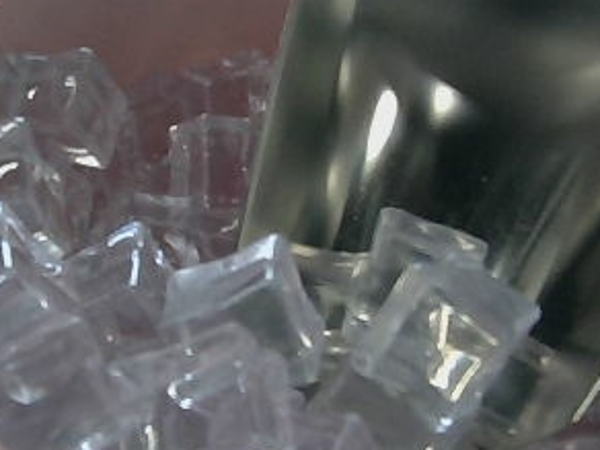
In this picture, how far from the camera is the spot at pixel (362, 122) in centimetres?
The spot at pixel (362, 122) sits about 21.5 centimetres away.

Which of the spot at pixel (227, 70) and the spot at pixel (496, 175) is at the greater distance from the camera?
Probably the spot at pixel (227, 70).

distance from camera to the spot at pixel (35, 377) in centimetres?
The spot at pixel (35, 377) sits about 15.8 centimetres away.

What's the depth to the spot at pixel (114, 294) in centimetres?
Estimated at 19.8 centimetres.

